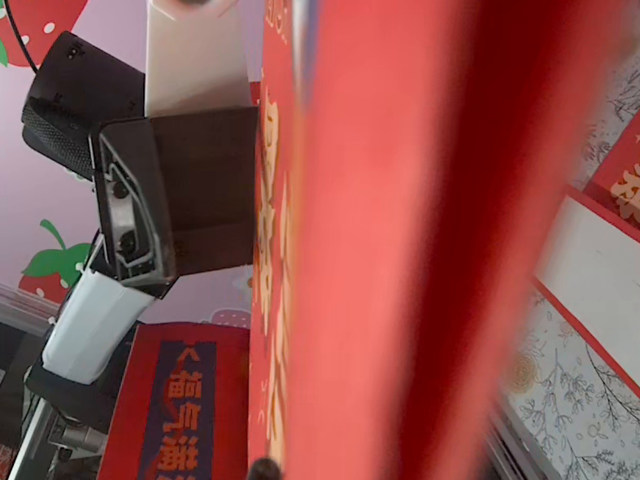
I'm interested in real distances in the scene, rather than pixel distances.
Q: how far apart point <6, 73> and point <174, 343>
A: It comes to 63 cm.
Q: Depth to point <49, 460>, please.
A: Approximately 93 cm.
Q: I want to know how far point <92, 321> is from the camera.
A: It's roughly 48 cm from the lens.
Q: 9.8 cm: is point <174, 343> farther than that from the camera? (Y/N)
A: Y
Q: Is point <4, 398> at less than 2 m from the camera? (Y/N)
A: Y
